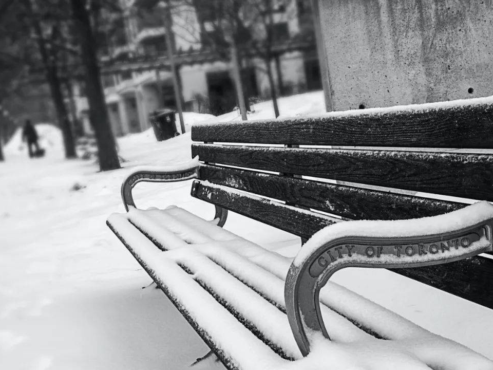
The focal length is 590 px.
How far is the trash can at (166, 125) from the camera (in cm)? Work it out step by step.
Opposite edges: (160, 109), (169, 139)
Real size ≈ 27.0 cm
Apparent size = √((169 − 160)² + (139 − 109)²) = 31 px
Distance = focal length × real size / apparent size = 590 × 27.0 / 31 = 513.9 cm
